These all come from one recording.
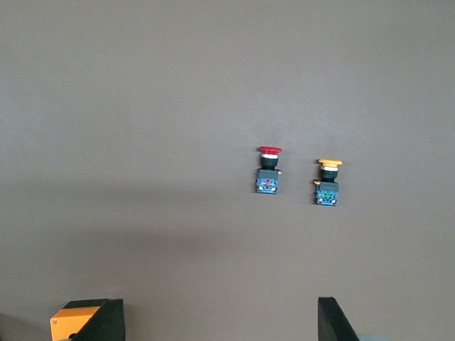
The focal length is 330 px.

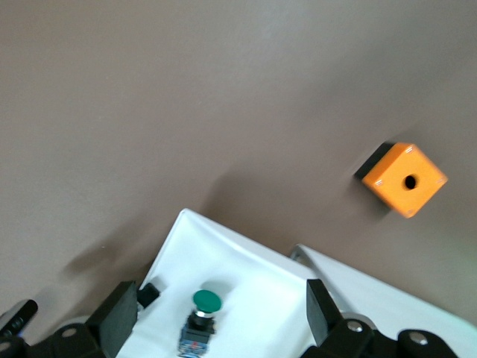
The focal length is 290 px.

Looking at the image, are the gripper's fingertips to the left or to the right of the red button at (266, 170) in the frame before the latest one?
left
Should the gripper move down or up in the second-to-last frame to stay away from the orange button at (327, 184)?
down
